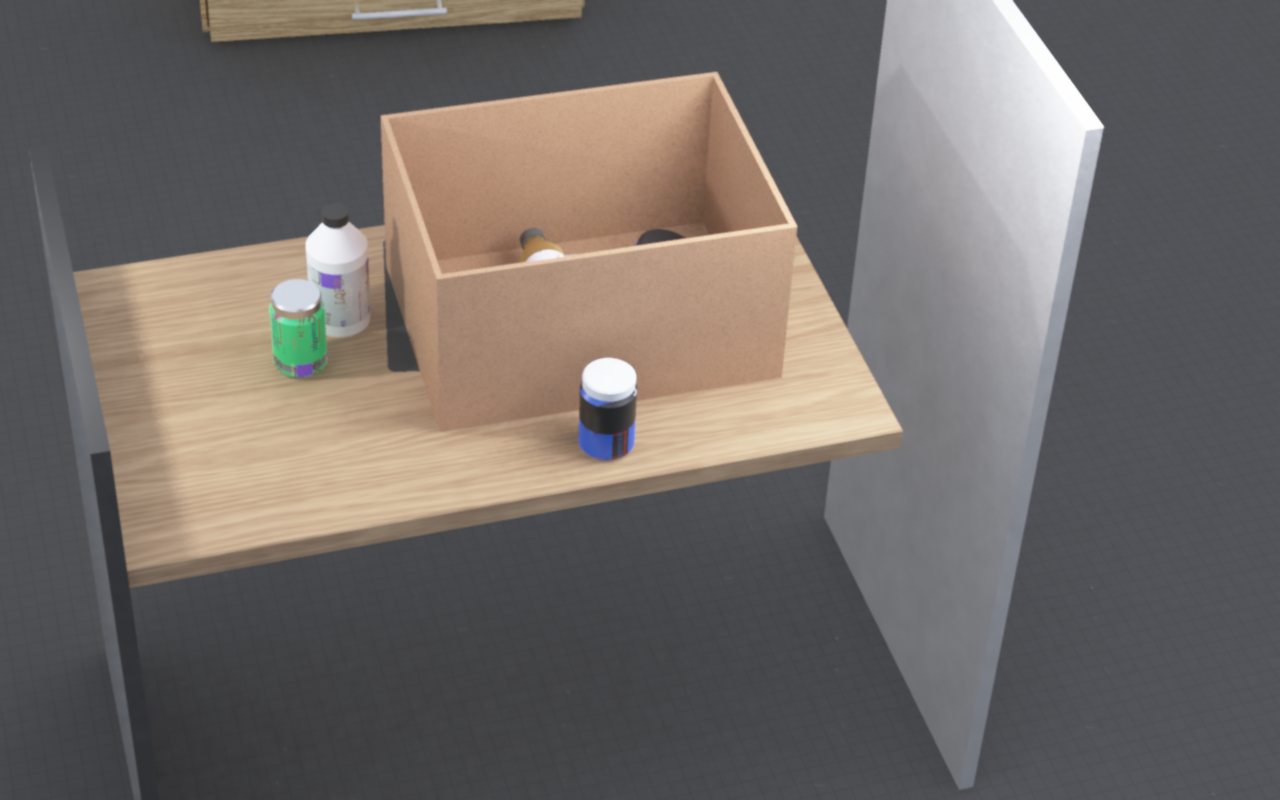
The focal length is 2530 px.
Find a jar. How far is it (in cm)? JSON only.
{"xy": [607, 409], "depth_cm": 273.0}
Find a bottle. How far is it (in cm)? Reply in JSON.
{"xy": [340, 271], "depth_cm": 286.0}
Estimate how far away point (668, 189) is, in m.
3.055
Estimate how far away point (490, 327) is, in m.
2.729
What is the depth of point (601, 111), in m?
2.949
